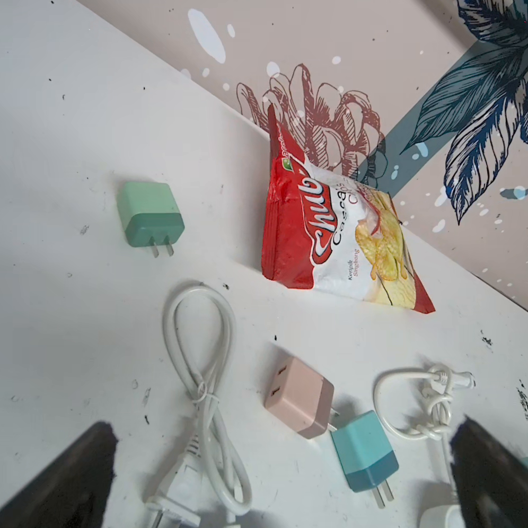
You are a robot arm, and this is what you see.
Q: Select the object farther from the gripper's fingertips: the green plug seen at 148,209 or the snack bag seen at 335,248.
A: the snack bag
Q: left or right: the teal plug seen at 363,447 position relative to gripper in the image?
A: right
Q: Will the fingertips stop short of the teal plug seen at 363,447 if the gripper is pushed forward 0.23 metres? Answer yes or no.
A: no
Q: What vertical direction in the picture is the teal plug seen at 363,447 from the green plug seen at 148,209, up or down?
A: down
